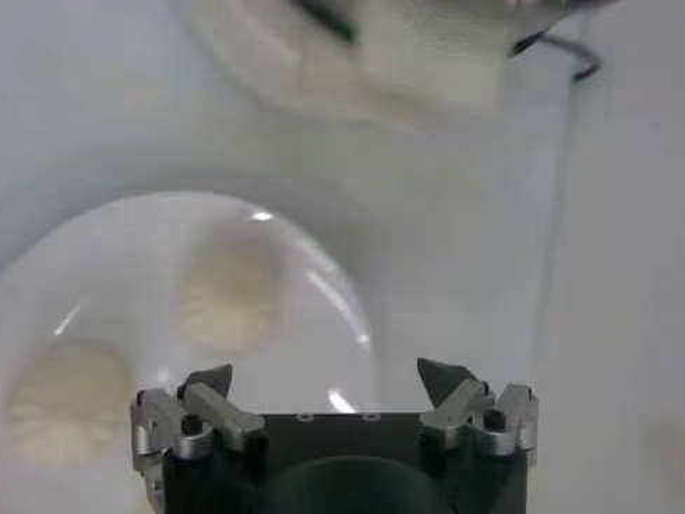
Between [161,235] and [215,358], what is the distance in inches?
4.22

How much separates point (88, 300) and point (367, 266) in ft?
0.772

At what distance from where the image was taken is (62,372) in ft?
1.033

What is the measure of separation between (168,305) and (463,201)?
302 mm

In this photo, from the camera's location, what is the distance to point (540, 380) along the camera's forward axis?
1.669ft

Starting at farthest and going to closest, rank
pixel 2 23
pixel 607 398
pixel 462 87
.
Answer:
pixel 607 398 > pixel 2 23 > pixel 462 87

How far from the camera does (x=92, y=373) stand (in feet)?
1.064

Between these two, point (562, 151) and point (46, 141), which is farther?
point (562, 151)

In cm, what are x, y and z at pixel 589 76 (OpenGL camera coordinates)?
(28.1, 20.6, -54.9)

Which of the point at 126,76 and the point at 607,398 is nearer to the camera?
the point at 126,76

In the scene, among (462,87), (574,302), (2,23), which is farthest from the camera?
(574,302)

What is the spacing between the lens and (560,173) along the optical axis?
53.2cm

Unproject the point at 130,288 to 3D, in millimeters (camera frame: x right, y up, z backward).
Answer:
(-161, -24, -335)

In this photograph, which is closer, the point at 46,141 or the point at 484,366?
the point at 46,141

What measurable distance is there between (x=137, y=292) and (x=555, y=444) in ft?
1.405

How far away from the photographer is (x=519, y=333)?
50.8 cm

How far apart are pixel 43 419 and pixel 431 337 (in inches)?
13.32

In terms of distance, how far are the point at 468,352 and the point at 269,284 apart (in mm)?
226

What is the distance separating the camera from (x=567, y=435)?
1.536 feet

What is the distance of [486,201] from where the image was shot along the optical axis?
0.488m

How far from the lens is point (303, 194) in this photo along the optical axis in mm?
401

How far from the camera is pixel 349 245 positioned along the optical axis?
16.54 inches

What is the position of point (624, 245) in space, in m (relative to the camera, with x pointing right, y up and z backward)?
(0.272, 0.011, -0.465)
